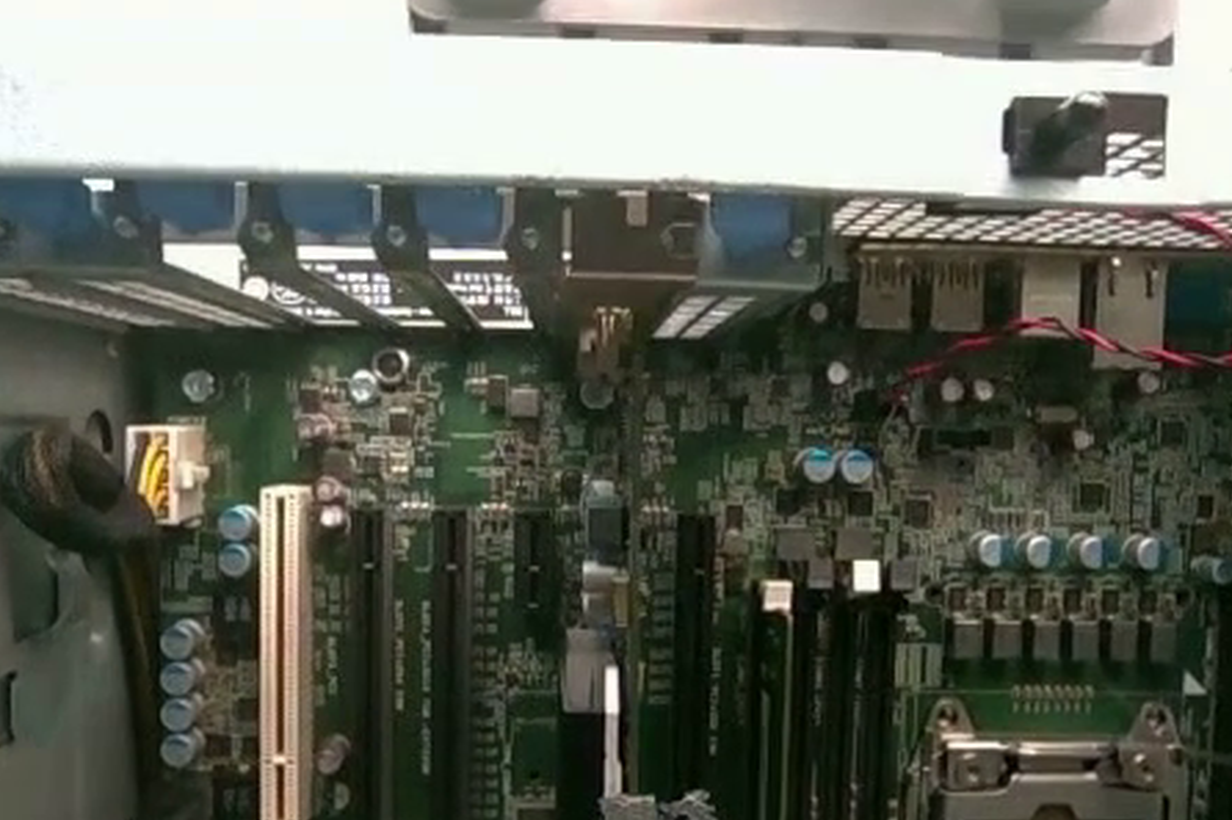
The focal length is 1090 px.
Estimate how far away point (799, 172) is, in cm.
12.6
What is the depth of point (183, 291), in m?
0.193
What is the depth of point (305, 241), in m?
0.167
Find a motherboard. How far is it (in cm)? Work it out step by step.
Position in the image: (484, 592)
Endpoints: (162, 603), (1214, 634)
Size in the image = √((1214 - 162)² + (634 - 603)²) = 1052 px
True size ≈ 27.3 cm
Distance from the camera = focal length · true size / size in the image = 1090 · 27.3 / 1052 = 28.3 cm
